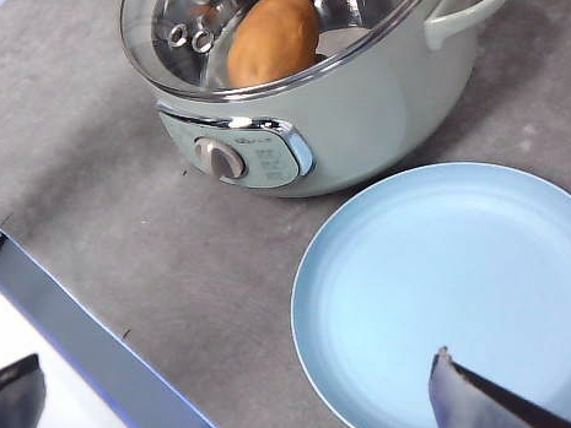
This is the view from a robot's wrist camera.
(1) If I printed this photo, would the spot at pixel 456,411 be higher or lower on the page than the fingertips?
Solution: lower
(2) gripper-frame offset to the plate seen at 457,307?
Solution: right by 14.3 centimeters, then down by 8.7 centimeters, then forward by 21.3 centimeters
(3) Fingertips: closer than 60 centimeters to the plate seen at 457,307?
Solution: yes
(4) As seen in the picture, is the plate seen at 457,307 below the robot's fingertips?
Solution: no
